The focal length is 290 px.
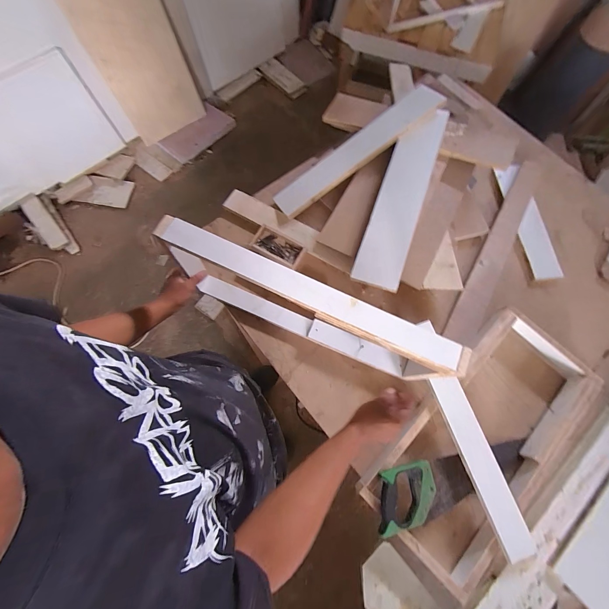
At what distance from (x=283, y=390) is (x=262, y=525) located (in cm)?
101.2

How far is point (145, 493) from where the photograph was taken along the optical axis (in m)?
0.23

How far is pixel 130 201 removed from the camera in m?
1.58

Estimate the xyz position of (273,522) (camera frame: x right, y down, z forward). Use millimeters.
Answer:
(-43, 302, 398)

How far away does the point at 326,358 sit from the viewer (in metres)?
0.76

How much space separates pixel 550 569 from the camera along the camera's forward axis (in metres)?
0.61

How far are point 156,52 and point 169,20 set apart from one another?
0.15m

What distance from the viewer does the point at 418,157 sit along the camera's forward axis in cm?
79.9

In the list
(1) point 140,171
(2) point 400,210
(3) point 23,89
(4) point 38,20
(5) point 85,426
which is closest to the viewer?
(5) point 85,426

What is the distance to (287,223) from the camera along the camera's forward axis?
2.719 feet

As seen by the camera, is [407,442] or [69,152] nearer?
[407,442]

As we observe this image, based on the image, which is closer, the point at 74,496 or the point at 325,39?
the point at 74,496

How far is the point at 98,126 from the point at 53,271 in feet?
2.42

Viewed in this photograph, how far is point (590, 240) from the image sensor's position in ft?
2.87

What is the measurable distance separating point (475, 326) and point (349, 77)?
184.5 centimetres

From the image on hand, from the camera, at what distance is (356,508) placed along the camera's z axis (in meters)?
1.21

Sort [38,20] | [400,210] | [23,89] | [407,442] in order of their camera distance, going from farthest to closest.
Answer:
[23,89]
[38,20]
[400,210]
[407,442]

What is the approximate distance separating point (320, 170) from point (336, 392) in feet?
2.10

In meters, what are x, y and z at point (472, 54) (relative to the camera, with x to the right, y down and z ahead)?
(0.782, -1.161, 1.337)

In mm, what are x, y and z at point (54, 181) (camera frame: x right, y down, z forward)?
(-1271, -628, 1466)

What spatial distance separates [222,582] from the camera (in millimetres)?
263

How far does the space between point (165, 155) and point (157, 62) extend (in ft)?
1.38

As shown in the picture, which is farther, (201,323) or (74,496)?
(201,323)
